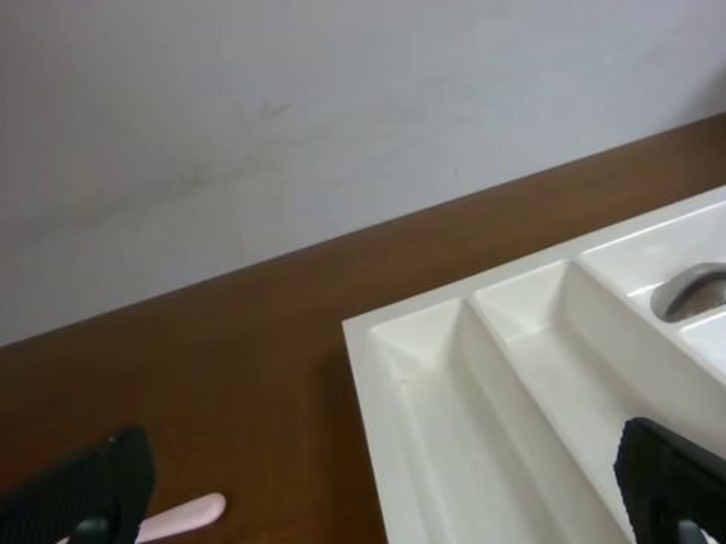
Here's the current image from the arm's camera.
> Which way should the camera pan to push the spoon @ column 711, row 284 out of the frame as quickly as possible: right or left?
left
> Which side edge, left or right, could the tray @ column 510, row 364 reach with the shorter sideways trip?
right
